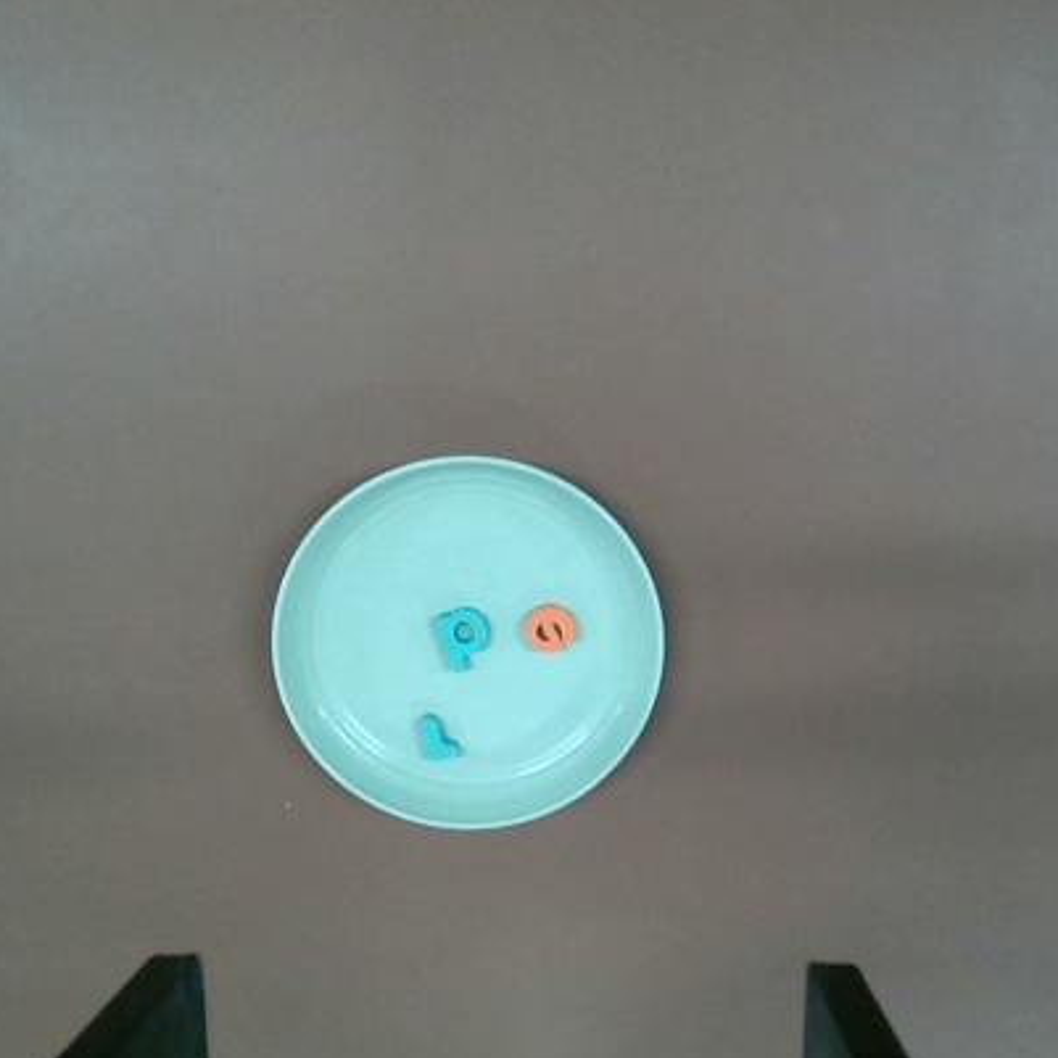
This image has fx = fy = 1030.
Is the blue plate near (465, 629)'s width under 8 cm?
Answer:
No
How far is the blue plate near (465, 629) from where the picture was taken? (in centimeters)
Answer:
53.7
